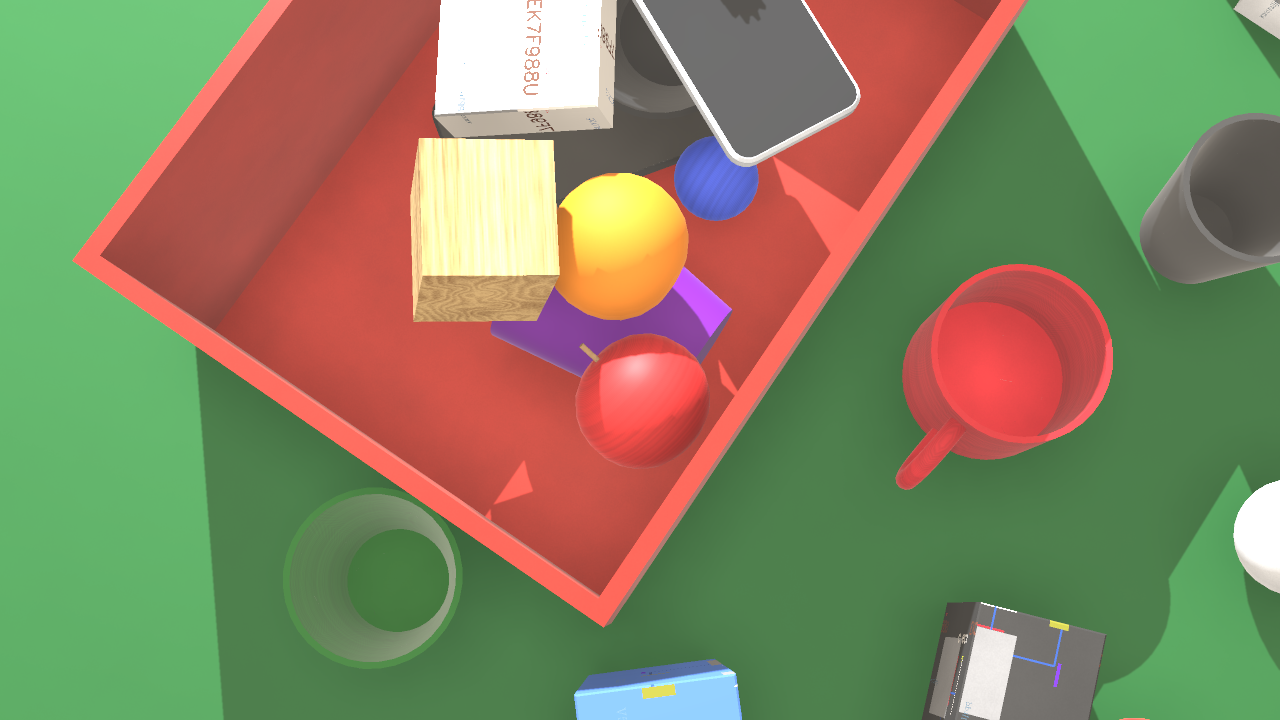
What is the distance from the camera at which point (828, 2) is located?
2.640ft

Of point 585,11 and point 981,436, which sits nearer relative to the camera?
point 585,11

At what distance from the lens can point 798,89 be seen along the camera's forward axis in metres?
0.676

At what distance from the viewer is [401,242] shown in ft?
2.571

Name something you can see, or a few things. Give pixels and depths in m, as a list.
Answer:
- ball [713, 181]: 0.746 m
- block [483, 229]: 0.613 m

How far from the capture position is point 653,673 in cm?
67.5

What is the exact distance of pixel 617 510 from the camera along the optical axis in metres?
0.761

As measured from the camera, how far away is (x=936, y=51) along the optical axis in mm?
800

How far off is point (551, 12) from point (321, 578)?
0.940 feet

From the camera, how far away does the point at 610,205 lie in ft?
2.091

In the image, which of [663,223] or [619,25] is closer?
[663,223]

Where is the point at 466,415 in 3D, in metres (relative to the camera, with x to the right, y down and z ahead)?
(-0.088, 0.028, 0.769)

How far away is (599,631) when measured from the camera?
75.4cm

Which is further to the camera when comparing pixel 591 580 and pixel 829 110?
pixel 591 580

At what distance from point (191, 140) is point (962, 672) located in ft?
1.338

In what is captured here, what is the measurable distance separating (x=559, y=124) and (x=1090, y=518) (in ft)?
1.103

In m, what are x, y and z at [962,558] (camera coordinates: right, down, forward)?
(0.162, 0.100, 0.760)

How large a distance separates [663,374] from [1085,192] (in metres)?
0.281
